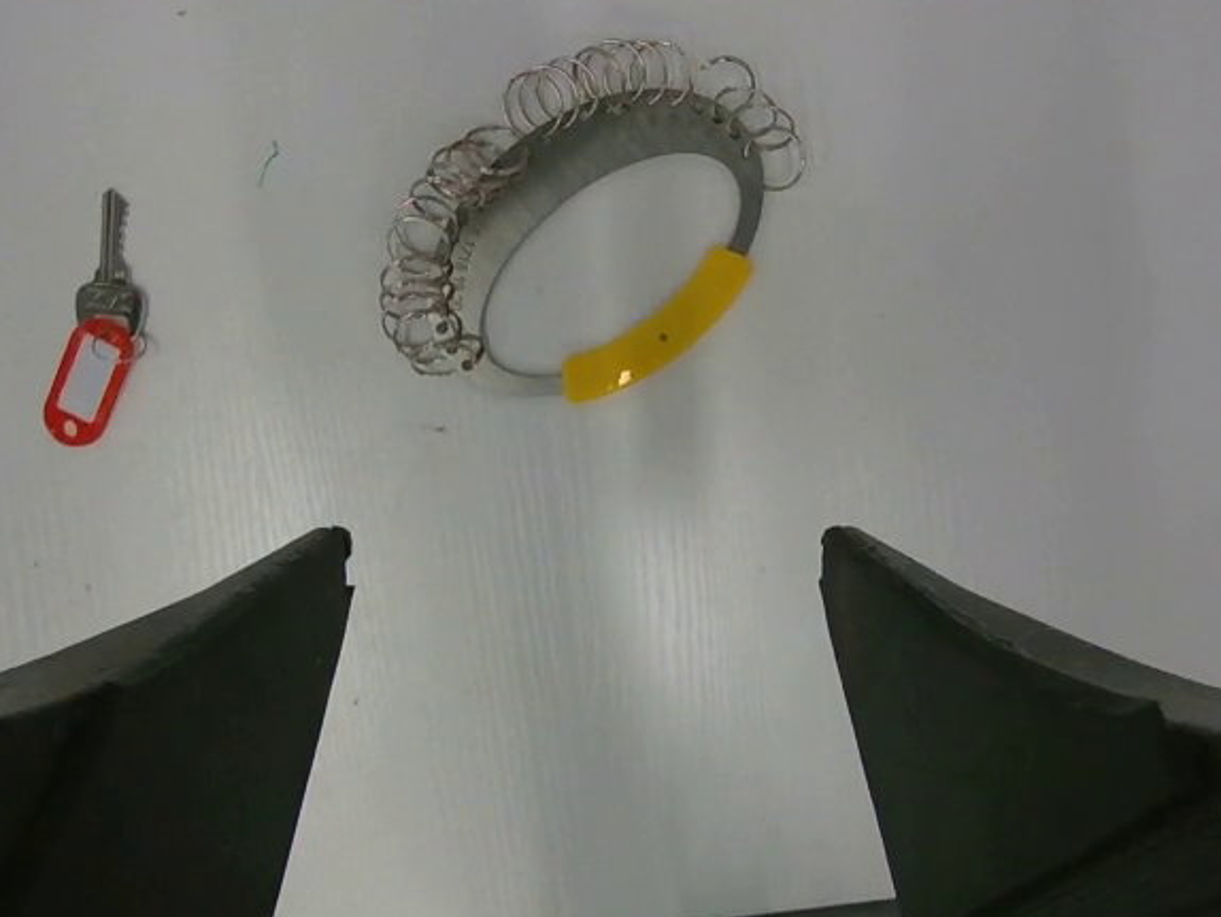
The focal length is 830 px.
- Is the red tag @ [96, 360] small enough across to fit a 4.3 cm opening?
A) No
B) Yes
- B
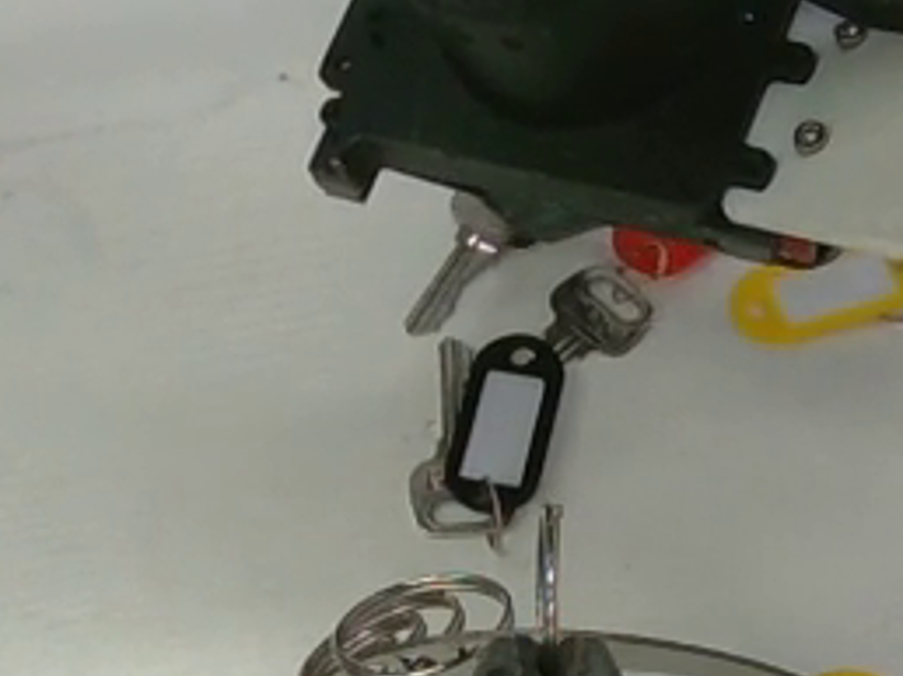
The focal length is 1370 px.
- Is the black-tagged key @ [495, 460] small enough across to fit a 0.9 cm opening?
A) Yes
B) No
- B
